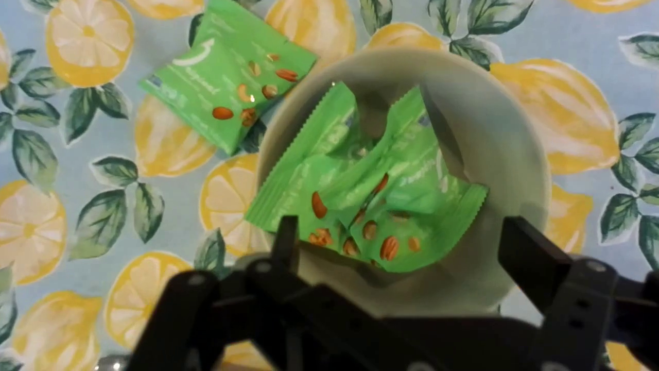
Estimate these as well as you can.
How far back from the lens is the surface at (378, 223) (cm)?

20.3 cm

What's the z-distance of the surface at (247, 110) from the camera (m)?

0.247 m

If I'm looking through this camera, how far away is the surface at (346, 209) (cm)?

19.6 cm

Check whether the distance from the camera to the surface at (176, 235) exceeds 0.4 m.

No

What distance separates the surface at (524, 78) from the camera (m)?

0.245 m

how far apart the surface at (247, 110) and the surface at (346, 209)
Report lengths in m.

0.102 m

